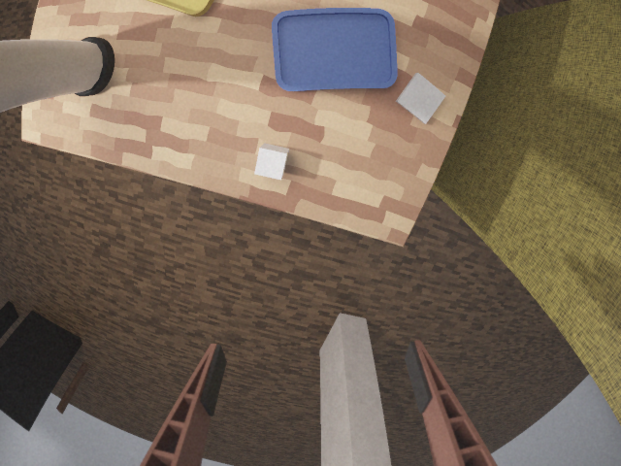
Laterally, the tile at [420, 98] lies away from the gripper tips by 13.3 centimeters right.
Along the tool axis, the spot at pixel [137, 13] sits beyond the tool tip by 28.7 centimeters.
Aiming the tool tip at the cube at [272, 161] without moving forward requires 4.8 centimeters left and 2.2 centimeters up.
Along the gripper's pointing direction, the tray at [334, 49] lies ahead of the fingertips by 28.2 centimeters.
